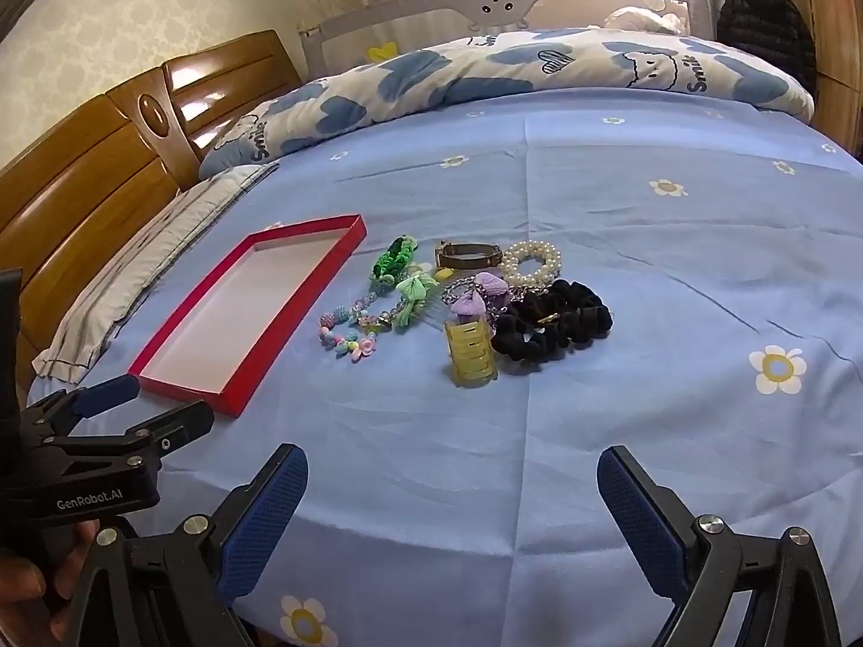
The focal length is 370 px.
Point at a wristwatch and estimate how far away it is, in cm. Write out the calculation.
Location: (457, 261)
Edges: (434, 254), (502, 258)
Size in the image = √((502 - 434)² + (258 - 254)²) = 68 px
True size ≈ 6.0 cm
Distance from the camera = focal length · true size / size in the image = 370 · 6.0 / 68 = 32.6 cm
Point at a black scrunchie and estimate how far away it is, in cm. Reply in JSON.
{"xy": [576, 315], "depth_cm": 23.7}
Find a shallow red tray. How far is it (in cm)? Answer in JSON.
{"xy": [218, 344], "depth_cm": 34.2}
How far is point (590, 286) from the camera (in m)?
0.282
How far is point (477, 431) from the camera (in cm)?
20.9
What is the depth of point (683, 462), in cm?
16.2
